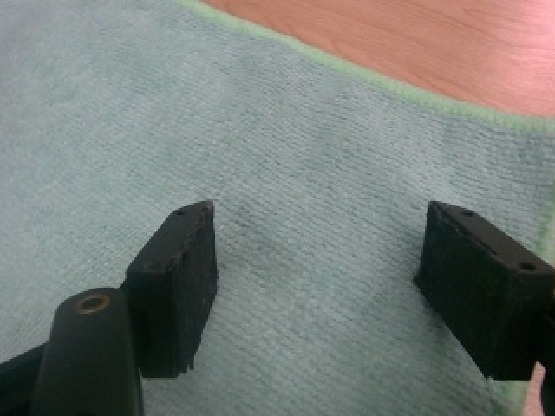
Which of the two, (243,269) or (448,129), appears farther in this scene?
(448,129)

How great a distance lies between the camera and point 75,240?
11.5 centimetres

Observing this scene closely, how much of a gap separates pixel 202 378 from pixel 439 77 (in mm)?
134

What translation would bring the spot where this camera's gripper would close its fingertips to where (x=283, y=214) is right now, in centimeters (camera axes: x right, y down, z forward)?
(-1.0, -0.5, 0.6)

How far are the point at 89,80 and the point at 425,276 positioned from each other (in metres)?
0.140

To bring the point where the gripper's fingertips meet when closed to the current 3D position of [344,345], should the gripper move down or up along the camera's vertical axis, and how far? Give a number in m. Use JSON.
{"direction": "down", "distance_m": 0.030}

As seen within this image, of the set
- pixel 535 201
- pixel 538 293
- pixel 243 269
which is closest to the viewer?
pixel 538 293

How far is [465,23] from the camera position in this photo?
0.159 metres

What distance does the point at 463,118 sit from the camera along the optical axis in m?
0.134

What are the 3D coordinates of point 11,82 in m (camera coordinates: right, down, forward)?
(-0.104, -0.049, 0.148)

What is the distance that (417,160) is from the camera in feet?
0.413

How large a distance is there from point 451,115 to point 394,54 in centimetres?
3.6

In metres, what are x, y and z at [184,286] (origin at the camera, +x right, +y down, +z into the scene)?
(-0.018, 0.015, 0.072)

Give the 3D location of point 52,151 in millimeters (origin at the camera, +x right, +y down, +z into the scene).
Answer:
(-77, -19, 131)

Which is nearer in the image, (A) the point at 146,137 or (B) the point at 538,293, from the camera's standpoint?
(B) the point at 538,293

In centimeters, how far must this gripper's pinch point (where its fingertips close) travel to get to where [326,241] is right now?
0.5

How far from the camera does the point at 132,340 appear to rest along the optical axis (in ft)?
0.188

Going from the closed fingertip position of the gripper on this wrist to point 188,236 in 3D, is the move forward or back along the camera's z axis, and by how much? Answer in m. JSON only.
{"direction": "back", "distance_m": 0.035}

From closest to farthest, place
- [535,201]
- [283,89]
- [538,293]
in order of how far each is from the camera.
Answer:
[538,293]
[535,201]
[283,89]

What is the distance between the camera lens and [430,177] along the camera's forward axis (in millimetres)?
122

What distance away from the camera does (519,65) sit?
0.147m

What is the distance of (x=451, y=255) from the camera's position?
0.261ft

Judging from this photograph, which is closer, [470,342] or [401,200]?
[470,342]

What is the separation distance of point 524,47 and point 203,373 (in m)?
0.171

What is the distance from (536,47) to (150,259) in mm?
171

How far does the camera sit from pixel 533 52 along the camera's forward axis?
0.492 feet

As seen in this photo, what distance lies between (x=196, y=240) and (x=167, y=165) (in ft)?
0.183
